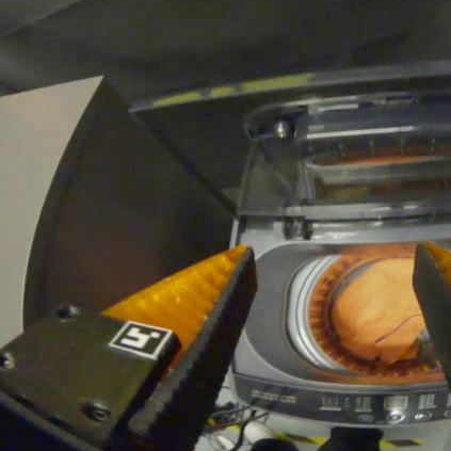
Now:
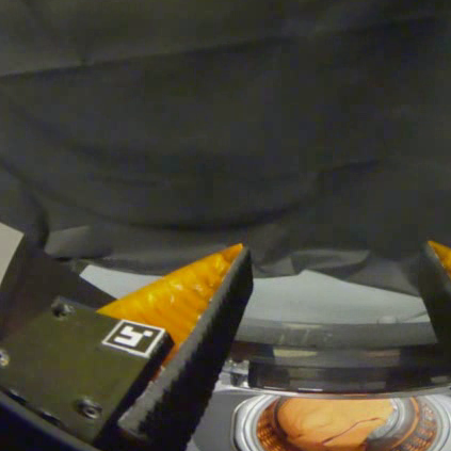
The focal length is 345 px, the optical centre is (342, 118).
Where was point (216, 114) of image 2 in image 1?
[255, 2]
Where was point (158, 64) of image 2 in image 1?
out of view
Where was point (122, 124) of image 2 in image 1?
[169, 28]
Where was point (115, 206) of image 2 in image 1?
hidden
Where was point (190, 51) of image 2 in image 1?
out of view
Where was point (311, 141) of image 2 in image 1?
[342, 18]
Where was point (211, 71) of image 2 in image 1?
out of view
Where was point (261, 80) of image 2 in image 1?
out of view
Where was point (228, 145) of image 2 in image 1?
[268, 31]
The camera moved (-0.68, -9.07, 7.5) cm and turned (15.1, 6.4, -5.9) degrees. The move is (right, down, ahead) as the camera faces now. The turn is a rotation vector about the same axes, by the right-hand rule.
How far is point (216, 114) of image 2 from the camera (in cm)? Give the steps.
In image 1: (255, 2)
Lens distortion: too large to triangulate
Estimated depth ≈ 49.2 cm
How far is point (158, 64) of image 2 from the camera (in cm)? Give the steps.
In image 1: out of view, so can't triangulate
Estimated depth ≈ 40.8 cm
